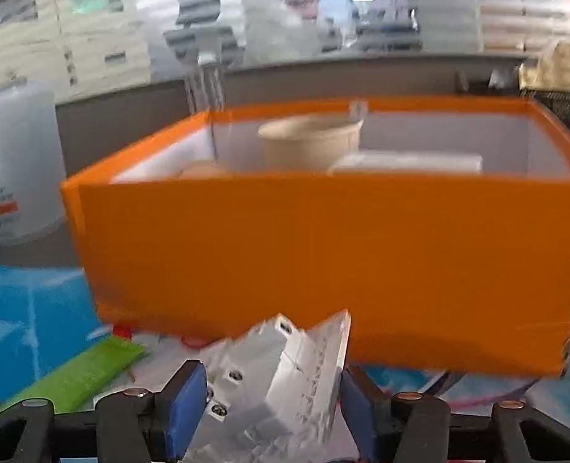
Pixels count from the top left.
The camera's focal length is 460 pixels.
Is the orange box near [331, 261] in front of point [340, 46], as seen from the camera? yes
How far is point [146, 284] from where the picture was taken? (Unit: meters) ~0.260 m
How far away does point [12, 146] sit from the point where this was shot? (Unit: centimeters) ~43.5 cm
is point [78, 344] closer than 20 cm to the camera no
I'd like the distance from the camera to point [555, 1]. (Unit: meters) ~0.391 m
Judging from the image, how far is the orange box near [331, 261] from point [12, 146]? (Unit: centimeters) ~40.3 cm
